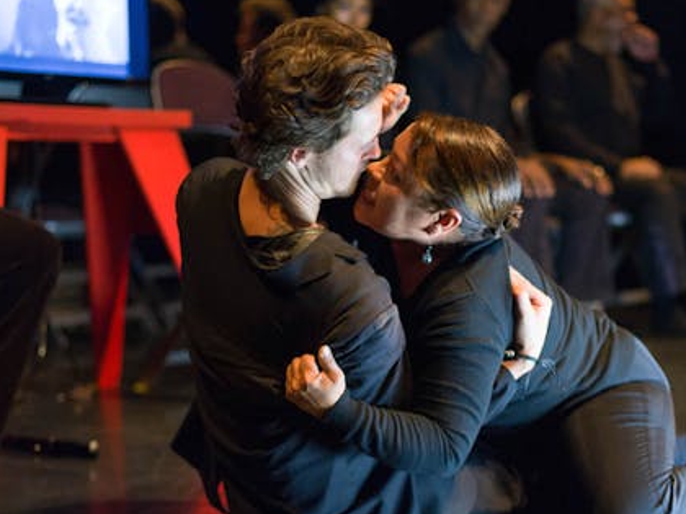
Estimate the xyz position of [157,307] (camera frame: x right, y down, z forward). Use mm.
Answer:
(-603, 165, 3814)

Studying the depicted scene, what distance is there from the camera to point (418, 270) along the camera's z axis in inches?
69.7

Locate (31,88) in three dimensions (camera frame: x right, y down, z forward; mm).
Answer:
(-703, -381, 2653)

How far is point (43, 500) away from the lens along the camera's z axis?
216 cm

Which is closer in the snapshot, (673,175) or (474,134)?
(474,134)

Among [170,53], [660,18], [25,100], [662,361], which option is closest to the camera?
[25,100]

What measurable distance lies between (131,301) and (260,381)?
2901mm

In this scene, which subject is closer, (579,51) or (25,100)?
(25,100)

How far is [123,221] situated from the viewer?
312 centimetres

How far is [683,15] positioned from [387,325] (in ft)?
13.8

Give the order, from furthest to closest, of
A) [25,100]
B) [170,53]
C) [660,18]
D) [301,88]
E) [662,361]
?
[660,18], [170,53], [662,361], [25,100], [301,88]

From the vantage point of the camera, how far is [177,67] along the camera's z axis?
377 centimetres

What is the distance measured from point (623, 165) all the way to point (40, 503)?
2785 millimetres

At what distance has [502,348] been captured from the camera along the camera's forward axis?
1673 mm

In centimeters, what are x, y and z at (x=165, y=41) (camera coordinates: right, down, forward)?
(-64, -78, 424)

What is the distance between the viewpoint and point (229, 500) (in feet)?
6.09

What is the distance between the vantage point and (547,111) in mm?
4355

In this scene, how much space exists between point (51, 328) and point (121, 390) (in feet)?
1.50

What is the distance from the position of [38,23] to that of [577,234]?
2.14m

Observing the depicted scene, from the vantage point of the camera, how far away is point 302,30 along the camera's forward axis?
158cm

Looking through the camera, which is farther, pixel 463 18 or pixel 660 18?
pixel 660 18

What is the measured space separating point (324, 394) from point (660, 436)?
65cm

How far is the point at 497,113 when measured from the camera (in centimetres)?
421
